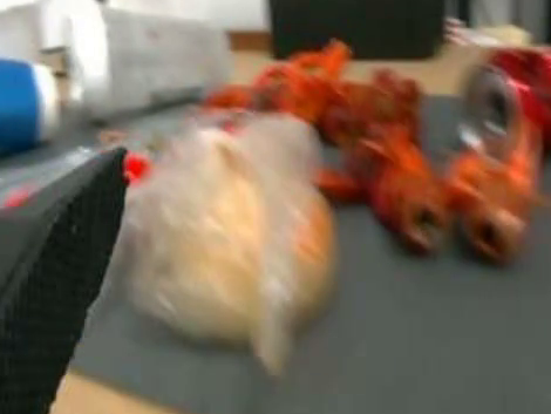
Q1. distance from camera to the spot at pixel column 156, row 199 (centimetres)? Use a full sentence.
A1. Measured from the camera, the spot at pixel column 156, row 199 is 25.7 cm away.

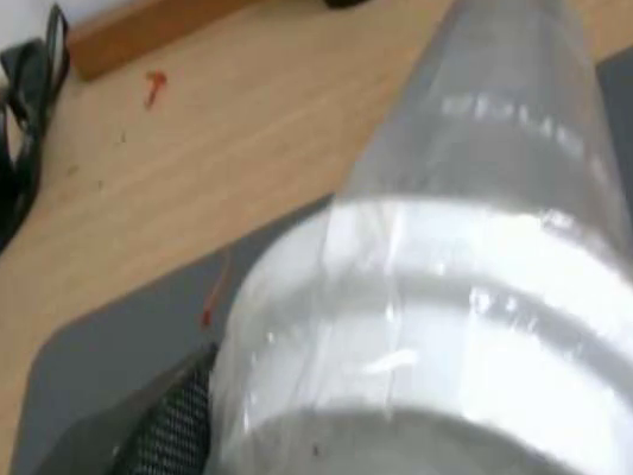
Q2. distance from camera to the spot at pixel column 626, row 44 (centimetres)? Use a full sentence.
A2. Measured from the camera, the spot at pixel column 626, row 44 is 28.2 cm away.

